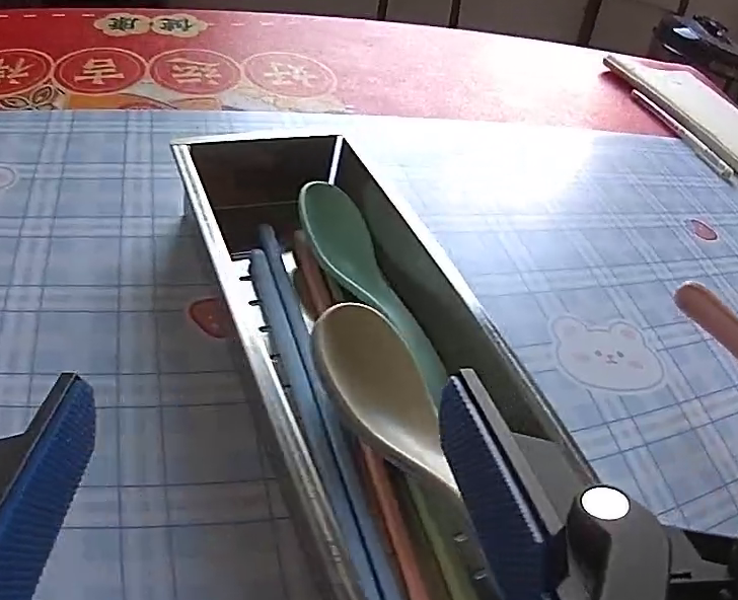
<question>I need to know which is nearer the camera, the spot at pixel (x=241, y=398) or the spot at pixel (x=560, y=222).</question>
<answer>the spot at pixel (x=241, y=398)</answer>
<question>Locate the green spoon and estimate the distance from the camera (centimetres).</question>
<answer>(x=340, y=228), 29.7 cm</answer>
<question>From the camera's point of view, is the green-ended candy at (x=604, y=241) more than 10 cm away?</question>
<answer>No green-ended candy in view, so I can't say.</answer>
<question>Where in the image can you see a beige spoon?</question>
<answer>(x=375, y=385)</answer>
